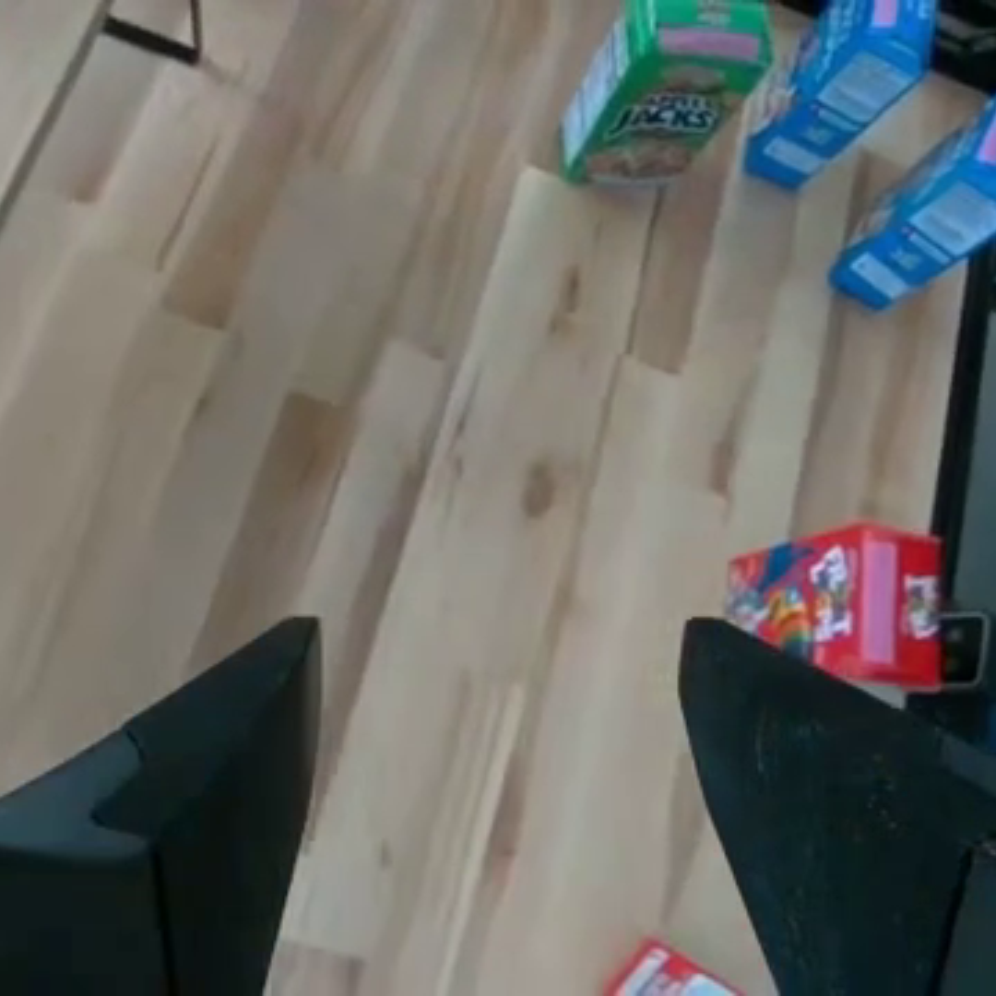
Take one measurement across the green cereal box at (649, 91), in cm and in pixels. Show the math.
Real size ≈ 9.6 cm
Endpoints: (579, 91), (751, 91)
Apparent size = 751 - 579 = 172 px
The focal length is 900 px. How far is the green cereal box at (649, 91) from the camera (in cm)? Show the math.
Depth = focal length × real size / apparent size = 900 × 9.6 / 172 = 50.2 cm
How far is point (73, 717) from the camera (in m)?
0.44
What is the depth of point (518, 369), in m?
0.53
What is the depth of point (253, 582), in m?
0.47
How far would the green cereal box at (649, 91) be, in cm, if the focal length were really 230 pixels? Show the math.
Depth = focal length × real size / apparent size = 230 × 9.6 / 172 = 12.8 cm
